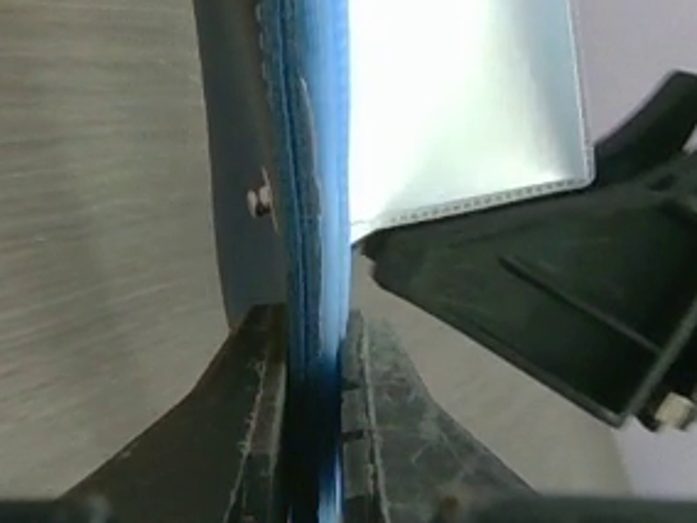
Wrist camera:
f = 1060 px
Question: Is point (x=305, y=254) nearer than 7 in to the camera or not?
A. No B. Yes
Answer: B

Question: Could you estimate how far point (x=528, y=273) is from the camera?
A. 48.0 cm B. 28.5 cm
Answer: B

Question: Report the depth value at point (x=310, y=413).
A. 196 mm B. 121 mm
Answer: B

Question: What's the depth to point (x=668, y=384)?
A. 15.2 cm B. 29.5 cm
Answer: B

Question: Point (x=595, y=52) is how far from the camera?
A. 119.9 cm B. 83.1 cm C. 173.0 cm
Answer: B

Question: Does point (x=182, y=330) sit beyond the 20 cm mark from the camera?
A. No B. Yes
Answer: B

